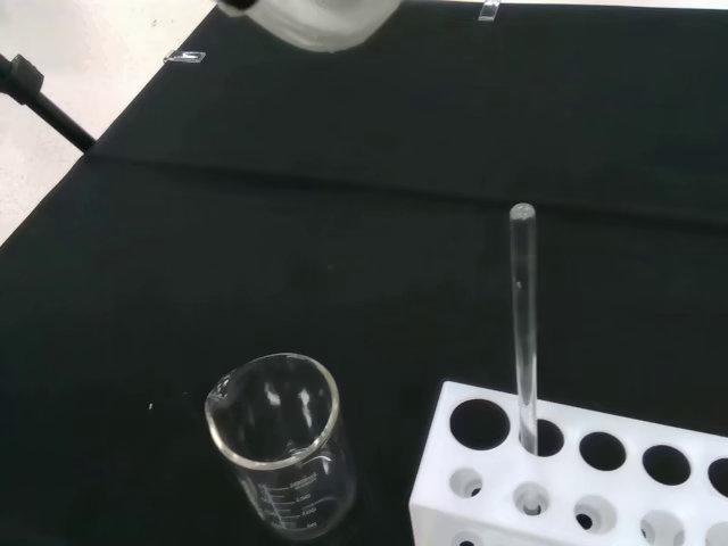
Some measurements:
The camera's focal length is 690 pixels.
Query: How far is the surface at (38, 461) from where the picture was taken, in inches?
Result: Its depth is about 18.2 in.
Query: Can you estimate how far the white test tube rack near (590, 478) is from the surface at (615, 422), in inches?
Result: That's roughly 1.3 in.
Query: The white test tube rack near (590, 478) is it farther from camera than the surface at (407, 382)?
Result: no
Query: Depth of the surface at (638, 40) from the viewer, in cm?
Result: Depth: 71.4 cm.
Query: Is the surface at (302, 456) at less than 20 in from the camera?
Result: yes
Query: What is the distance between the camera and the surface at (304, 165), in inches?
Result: Maybe 25.3 in.
